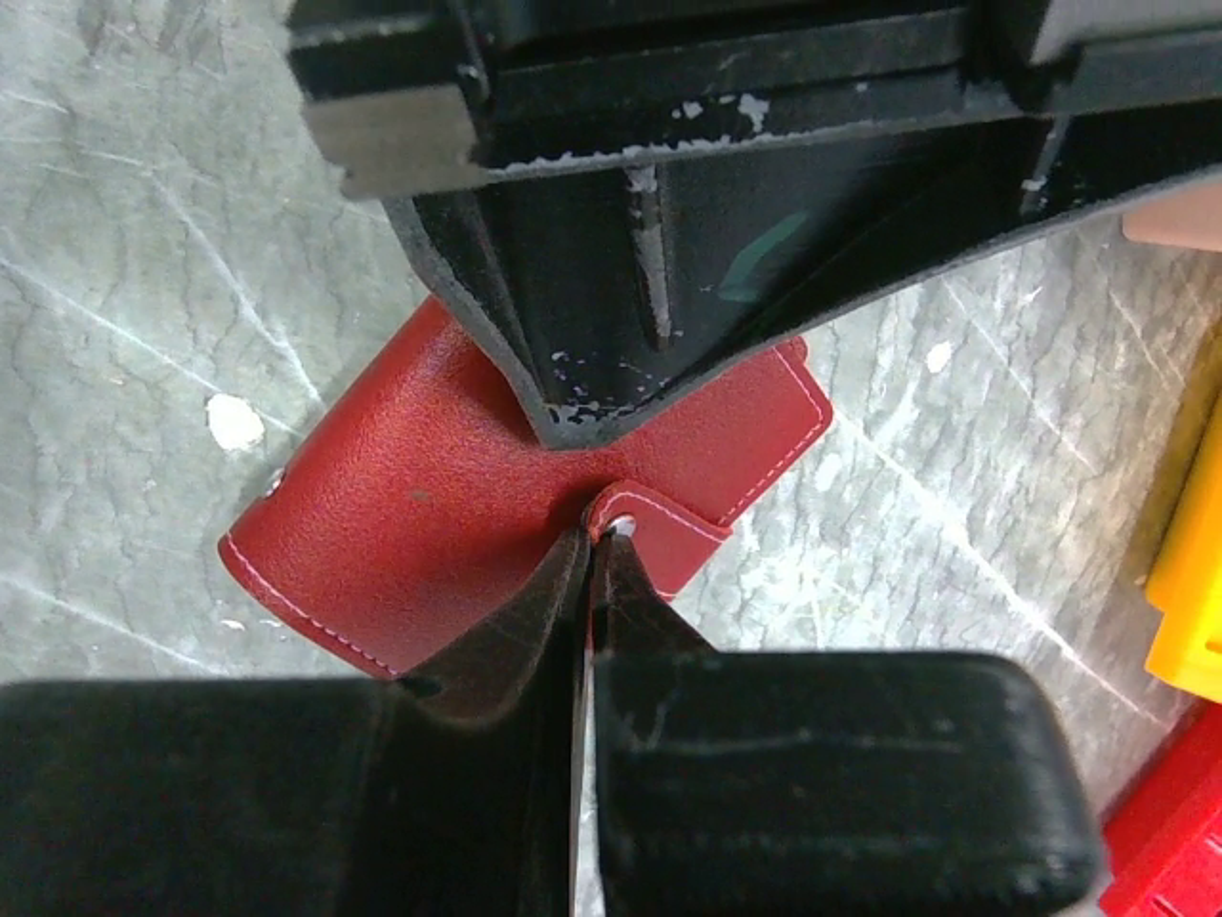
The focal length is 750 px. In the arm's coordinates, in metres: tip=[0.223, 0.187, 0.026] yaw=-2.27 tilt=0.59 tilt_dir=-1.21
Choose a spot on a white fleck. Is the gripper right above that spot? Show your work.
White fleck: at (235, 425)
Going straight down, the gripper lands at: (581, 495)
Gap right in the image ~ -0.066 m
Gap up in the image ~ 0.024 m
Image right, in the arm's axes = (cos(yaw), sin(yaw)) = (cos(-2.27), sin(-2.27)) = (-0.644, -0.765)
Image up, in the arm's axes = (-sin(yaw), cos(yaw)) = (0.765, -0.644)
Move = gap right * image right + gap up * image up = -0.066 * (-0.644, -0.765) + 0.024 * (0.765, -0.644) = (0.061, 0.035) m
Goal = tip + move = (0.223, 0.187) + (0.061, 0.035) = (0.284, 0.222) m
Distance to move = sqrt(0.061**2 + 0.035**2) = 0.070 m
Lined up (within 0.02 m)? 0.070 >= 0.02, so no
